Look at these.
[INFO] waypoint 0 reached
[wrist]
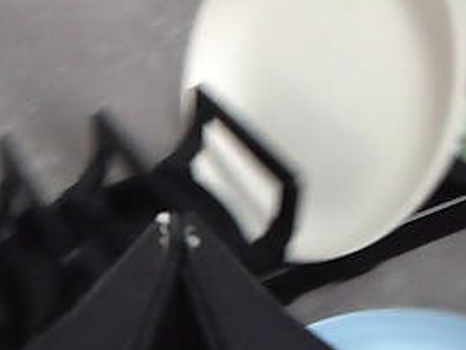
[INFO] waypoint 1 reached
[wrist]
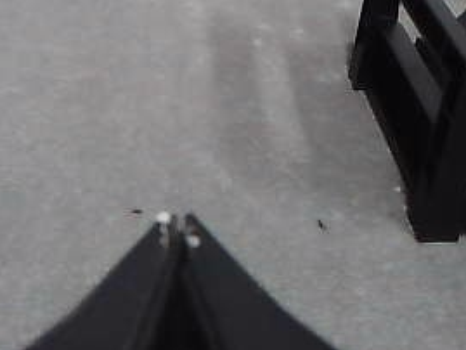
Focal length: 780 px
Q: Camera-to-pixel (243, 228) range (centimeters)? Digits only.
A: 31.1
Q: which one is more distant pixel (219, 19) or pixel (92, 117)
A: pixel (219, 19)
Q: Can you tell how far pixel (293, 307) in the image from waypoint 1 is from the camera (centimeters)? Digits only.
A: 28.3
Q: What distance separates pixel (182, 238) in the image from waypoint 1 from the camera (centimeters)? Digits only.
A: 12.1
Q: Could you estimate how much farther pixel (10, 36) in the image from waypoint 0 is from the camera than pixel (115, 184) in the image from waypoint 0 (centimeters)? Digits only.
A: 18.5
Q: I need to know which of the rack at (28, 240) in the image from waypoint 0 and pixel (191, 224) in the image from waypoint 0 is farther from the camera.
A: rack at (28, 240) in the image from waypoint 0
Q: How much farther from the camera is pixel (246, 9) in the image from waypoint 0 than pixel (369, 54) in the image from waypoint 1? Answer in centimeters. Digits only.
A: 8.8
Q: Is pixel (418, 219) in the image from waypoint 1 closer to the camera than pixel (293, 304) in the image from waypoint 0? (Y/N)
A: Y.
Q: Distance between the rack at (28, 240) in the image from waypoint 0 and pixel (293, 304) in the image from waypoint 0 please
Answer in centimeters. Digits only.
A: 14.5
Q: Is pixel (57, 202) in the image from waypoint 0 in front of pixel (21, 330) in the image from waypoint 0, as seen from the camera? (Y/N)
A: N.
